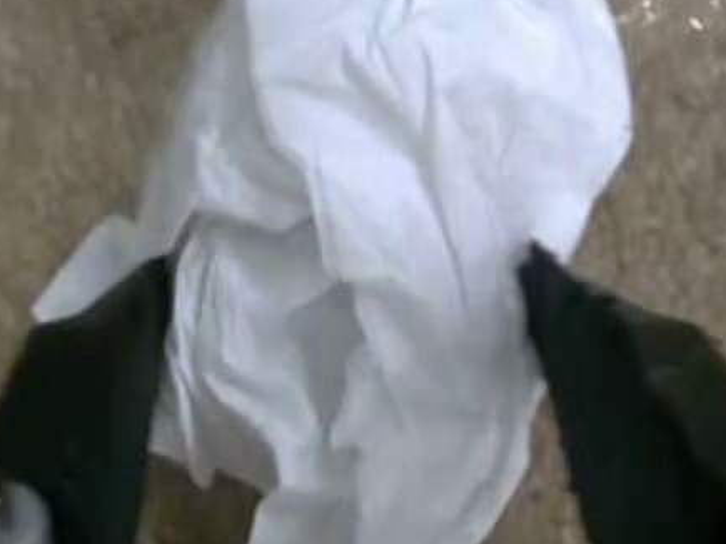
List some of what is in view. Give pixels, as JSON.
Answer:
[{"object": "crumpled white tissue", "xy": [389, 221]}]

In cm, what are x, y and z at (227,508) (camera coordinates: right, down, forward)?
(-2.2, 2.9, 13.0)

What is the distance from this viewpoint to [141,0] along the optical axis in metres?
0.145

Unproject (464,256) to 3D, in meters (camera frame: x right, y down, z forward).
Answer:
(0.014, -0.002, 0.117)

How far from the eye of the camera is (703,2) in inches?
6.01

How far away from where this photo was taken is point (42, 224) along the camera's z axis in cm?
13.5

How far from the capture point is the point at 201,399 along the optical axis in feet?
0.380

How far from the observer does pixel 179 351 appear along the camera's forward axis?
0.116 meters

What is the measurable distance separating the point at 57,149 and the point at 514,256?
0.078m

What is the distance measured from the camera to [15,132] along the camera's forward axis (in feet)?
0.451

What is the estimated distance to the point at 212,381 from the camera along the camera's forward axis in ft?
0.373

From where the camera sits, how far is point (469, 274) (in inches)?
4.63
